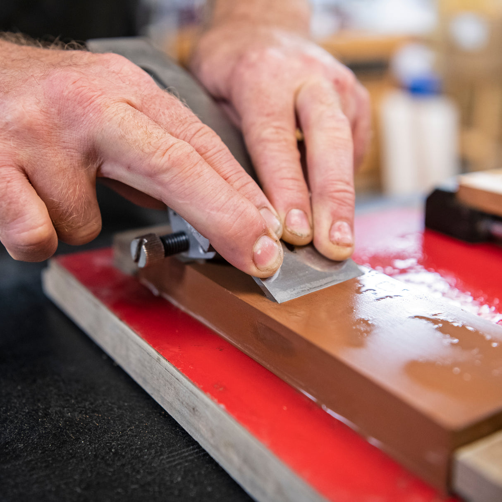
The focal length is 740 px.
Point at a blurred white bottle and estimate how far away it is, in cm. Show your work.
Pixel: (417, 129)
Opposite edges: (414, 44), (417, 192)
Size in the image = √((417 − 414)² + (192 − 44)²) = 148 px
True size ≈ 21.8 cm
Distance = focal length × true size ÷ size in the image = 740 × 21.8 ÷ 148 = 109.0 cm
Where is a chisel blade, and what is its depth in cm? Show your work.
Pixel: (305, 273)
Opposite edges: (258, 283), (354, 263)
Size in the image = √((354 − 258)² + (283 − 263)²) = 98 px
True size ≈ 4.0 cm
Distance = focal length × true size ÷ size in the image = 740 × 4.0 ÷ 98 = 30.2 cm
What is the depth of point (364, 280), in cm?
30.5
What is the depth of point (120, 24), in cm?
53.1
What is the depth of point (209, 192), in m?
0.289
